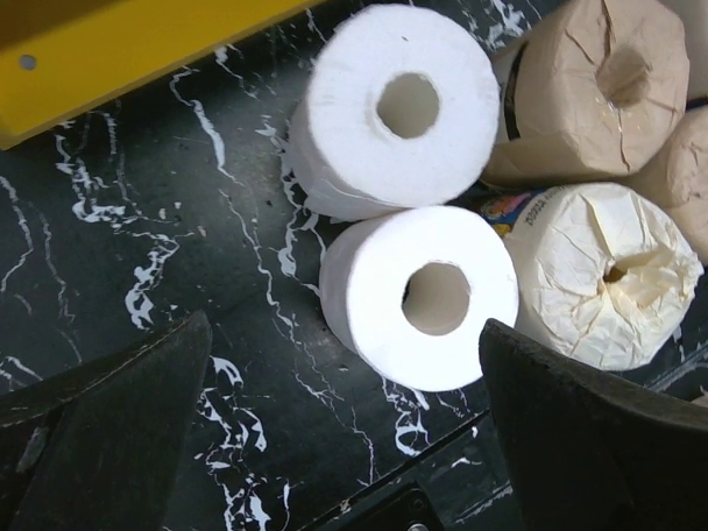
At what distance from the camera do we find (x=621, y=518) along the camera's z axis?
2.84 inches

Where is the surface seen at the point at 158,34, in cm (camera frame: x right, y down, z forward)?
(-12.9, -15.3, 29.8)

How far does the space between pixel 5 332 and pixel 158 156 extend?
15.2 centimetres

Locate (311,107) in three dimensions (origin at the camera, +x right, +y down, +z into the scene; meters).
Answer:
(-0.022, -0.081, 0.234)

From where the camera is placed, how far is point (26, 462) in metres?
0.066

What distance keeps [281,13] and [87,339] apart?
0.261m

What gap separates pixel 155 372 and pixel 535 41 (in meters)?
0.279

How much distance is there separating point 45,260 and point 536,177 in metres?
0.329

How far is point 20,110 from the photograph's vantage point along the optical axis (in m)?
0.278

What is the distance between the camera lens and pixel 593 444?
0.080 meters

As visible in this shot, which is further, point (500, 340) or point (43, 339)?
point (43, 339)

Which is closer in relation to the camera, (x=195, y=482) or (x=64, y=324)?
(x=64, y=324)

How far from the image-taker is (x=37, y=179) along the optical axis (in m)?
0.292

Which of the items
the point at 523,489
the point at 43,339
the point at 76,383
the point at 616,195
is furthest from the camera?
the point at 43,339

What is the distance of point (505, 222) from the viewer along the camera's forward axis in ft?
0.963

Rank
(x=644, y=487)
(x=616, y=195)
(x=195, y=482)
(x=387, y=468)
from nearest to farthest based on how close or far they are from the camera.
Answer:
1. (x=644, y=487)
2. (x=616, y=195)
3. (x=195, y=482)
4. (x=387, y=468)

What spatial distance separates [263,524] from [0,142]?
313 millimetres

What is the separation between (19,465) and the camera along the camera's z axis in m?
0.065

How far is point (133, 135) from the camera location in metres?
0.305

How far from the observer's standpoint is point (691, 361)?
16.75 inches

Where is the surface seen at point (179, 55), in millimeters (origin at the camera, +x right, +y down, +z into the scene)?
(-117, -141, 302)

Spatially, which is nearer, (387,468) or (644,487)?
(644,487)

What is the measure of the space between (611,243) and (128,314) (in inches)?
11.98
